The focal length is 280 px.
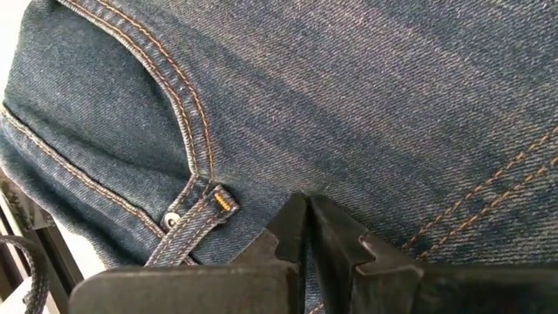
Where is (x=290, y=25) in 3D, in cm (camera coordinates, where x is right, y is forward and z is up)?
(0.3, 10.3, 4.9)

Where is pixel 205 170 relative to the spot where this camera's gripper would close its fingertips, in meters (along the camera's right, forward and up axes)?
(-0.042, 0.010, 0.015)

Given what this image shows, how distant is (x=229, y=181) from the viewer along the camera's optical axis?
117mm

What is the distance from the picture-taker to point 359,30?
0.096 m

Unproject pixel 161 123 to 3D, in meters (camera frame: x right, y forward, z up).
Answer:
(-0.053, 0.123, 0.016)

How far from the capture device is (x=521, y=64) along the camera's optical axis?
0.082 meters

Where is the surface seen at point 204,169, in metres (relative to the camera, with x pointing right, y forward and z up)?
(-0.033, 0.119, -0.004)

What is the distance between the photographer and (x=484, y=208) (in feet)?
0.281

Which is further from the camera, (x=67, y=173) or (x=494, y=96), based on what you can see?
(x=67, y=173)

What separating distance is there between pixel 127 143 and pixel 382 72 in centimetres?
11.3

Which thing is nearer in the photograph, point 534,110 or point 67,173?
point 534,110

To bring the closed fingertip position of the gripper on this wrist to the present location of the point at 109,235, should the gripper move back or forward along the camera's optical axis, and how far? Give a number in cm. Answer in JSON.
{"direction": "forward", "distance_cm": 2.8}

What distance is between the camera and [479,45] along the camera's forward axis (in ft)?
0.281

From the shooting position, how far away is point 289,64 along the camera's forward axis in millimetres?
103

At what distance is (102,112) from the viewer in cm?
13.0

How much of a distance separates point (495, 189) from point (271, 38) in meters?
0.090

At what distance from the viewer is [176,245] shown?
0.121 metres

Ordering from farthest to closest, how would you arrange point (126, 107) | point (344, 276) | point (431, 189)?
point (126, 107), point (431, 189), point (344, 276)

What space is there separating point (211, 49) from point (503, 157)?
4.29 inches

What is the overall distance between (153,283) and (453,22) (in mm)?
106

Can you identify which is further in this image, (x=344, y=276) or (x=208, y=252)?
(x=208, y=252)

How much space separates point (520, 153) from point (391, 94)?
41mm

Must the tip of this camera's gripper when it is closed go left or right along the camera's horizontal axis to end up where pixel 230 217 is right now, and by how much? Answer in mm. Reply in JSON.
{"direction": "left", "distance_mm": 31}

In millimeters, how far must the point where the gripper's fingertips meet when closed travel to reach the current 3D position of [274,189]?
15

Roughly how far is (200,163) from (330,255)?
0.225 ft

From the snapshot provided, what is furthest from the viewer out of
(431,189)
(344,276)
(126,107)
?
(126,107)

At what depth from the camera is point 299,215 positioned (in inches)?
3.34
